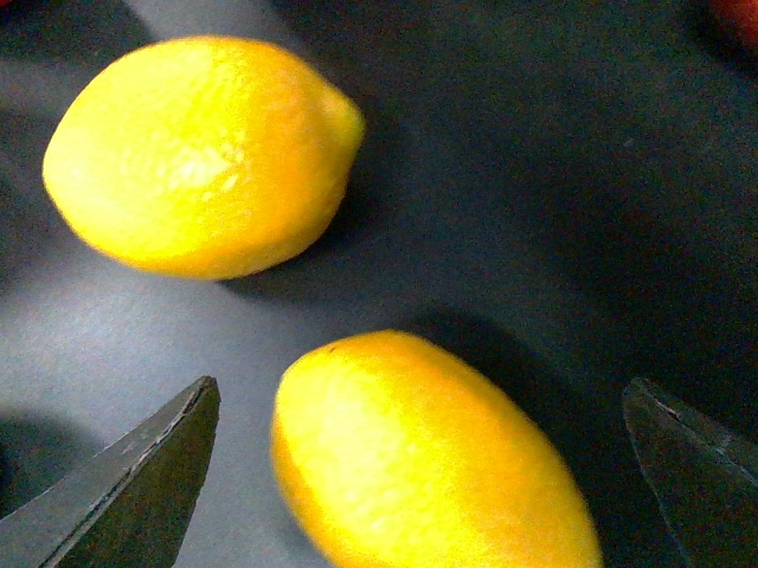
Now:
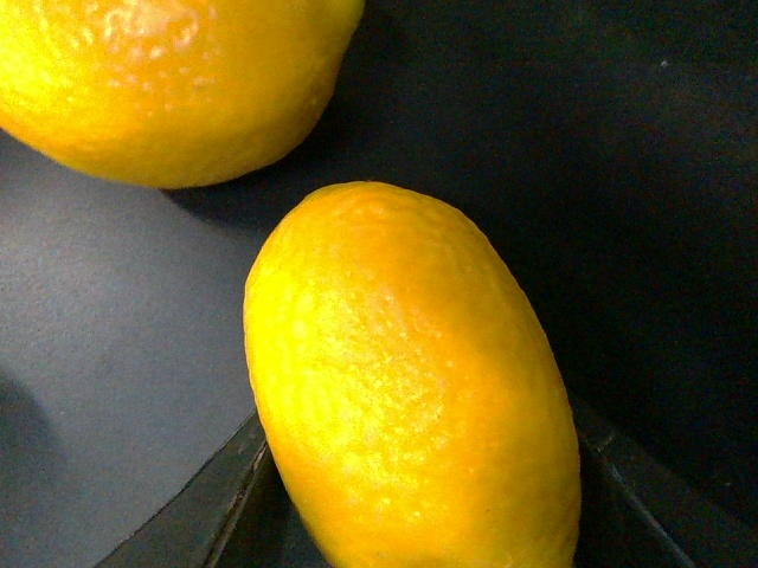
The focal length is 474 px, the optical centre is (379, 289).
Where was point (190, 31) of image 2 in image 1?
[231, 179]
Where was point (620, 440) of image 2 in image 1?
on the gripper
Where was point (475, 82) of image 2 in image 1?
[468, 163]
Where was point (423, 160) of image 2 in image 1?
[425, 235]
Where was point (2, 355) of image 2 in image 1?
[89, 417]
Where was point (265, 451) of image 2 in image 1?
on the gripper
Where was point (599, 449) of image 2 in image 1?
on the gripper
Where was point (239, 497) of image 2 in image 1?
on the gripper
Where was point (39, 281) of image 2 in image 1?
[114, 354]
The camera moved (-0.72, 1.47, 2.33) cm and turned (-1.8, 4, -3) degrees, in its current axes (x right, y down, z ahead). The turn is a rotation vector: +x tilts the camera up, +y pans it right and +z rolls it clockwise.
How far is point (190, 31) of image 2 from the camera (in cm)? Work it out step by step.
In image 1: (231, 179)
Lens distortion: small
Without the rotation = (231, 179) rotated by (1.8, -4, 3) degrees = (199, 152)
Disparity in y = 152 - 31 = 121 px
Pixels from centre = 152 - 289 = -137 px
Depth = (focal length × move down - pixels from centre × move ahead) / disparity = (474 × 1.47 - (-137) × 2.33) / 121 = (696.78 - (-319.21)) / 121 = 1015.99 / 121 = 8.4 cm
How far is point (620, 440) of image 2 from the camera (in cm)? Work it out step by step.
In image 1: it moves with the camera, so can't triangulate
Depth ≈ 7.6 cm
